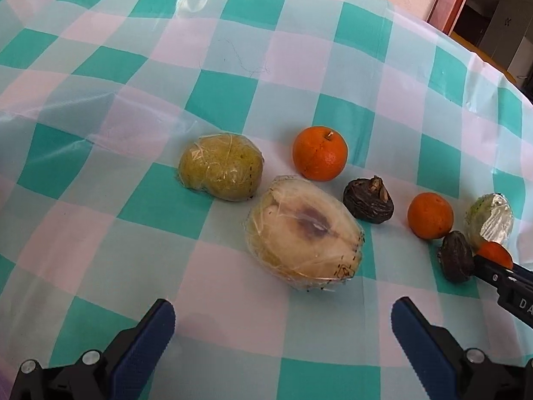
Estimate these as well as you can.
[request] Shifting the orange located at 319,149 which way, right or left in the camera view, would widen the horizontal gap between it and the green fruit located at 224,166?
[reply] Right.
[request] If things can only be pushed leftward in the camera's view, which of the orange located at 319,149 or the green fruit located at 224,166 should be pushed to widen the gap between them?
[reply] The green fruit.
[request] If the camera may only move in a straight line, which of the orange located at 319,149 or the plastic-wrapped halved apple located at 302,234 is the longer trip to bump?
[reply] The orange.
